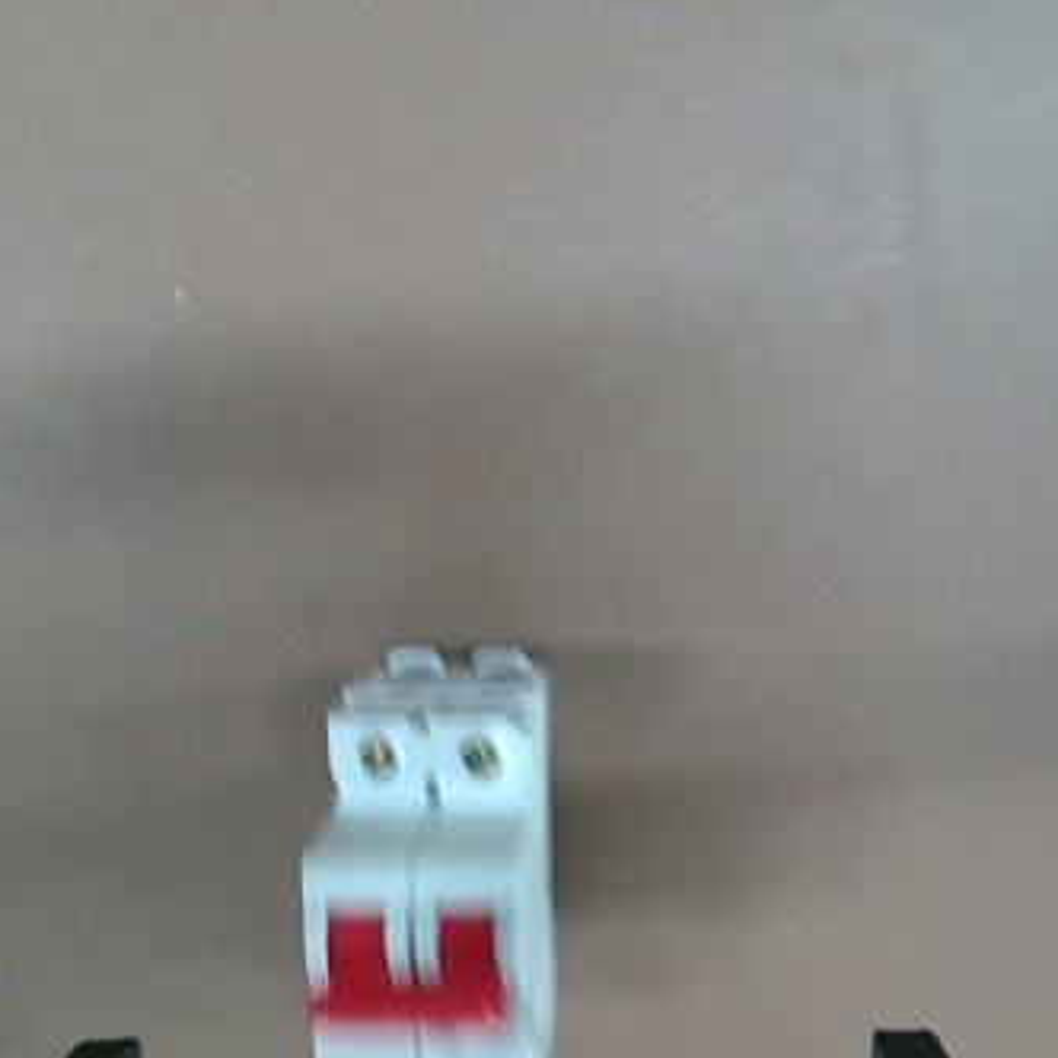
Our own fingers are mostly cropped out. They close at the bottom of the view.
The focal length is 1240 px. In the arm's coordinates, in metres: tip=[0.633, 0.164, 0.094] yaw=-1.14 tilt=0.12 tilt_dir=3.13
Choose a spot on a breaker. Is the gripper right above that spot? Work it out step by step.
Breaker: at (425, 874)
Spot straight below the gripper: (531, 932)
Offset right in the picture ≈ -0.016 m
Offset up in the picture ≈ 0.010 m
Picture right, in the arm's axes = (cos(yaw), sin(yaw)) = (cos(-1.14), sin(-1.14)) = (0.418, -0.909)
Picture up, in the arm's axes = (-sin(yaw), cos(yaw)) = (0.909, 0.418)
Move = offset right × picture right + offset up × picture up = -0.016 × (0.418, -0.909) + 0.010 × (0.909, 0.418) = (0.002, 0.019) m
New position = tip + move = (0.633, 0.164) + (0.002, 0.019) = (0.635, 0.183) m
Distance to move = √(0.002² + 0.019²) = 0.019 m
Lined up (within 0.02 m)? 0.019 < 0.02, so yes
